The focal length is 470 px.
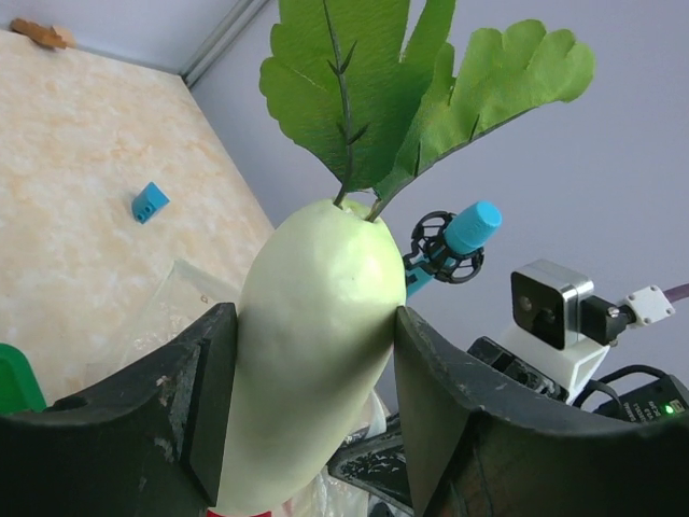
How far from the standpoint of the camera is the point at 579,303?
10.37 inches

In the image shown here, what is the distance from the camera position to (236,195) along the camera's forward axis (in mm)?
724

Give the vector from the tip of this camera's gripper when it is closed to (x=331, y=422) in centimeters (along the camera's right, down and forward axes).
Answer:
(0.6, 3.2, -0.4)

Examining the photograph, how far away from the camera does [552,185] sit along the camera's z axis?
64.4 centimetres

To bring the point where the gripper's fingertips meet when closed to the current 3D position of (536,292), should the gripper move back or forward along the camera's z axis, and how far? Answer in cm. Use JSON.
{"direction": "forward", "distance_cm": 13.0}

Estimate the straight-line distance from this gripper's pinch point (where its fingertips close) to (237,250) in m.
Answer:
0.521

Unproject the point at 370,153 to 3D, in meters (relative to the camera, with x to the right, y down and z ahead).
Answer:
(0.007, -0.031, 0.139)

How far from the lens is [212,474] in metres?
0.112

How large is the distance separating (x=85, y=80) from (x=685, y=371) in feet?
2.809

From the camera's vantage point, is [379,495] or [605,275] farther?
[605,275]

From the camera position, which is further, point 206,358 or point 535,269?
point 535,269

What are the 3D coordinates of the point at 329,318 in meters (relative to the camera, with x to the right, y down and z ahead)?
(-0.004, 0.017, 0.130)

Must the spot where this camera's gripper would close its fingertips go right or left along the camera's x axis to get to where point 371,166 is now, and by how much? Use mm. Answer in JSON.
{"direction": "right", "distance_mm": 18}

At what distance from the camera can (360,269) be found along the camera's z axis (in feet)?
0.438

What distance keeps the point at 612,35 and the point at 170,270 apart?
60.4 cm

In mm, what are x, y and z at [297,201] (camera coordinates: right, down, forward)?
(-83, -98, 804)

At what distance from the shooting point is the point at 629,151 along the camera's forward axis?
0.602 metres

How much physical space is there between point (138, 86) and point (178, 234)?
270 millimetres

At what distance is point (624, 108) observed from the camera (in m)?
0.597

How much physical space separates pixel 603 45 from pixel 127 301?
0.637 metres

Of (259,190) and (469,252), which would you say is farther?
(259,190)

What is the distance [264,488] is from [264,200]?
0.706 metres

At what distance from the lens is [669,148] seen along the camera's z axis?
1.916ft

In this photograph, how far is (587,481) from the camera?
0.163ft

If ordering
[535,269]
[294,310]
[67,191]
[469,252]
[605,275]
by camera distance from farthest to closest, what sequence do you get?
1. [605,275]
2. [469,252]
3. [67,191]
4. [535,269]
5. [294,310]

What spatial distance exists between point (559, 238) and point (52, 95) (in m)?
0.670

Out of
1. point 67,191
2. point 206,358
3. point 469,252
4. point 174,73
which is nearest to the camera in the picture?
point 206,358
